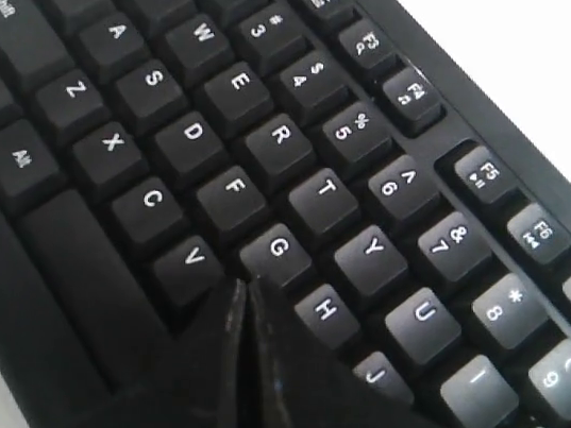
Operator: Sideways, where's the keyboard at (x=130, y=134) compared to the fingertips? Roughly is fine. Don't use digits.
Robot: thirty millimetres left
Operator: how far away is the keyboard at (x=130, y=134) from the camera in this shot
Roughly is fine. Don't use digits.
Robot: one hundred forty millimetres
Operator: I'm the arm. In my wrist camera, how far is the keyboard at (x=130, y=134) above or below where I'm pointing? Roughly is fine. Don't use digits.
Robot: forty-one millimetres up
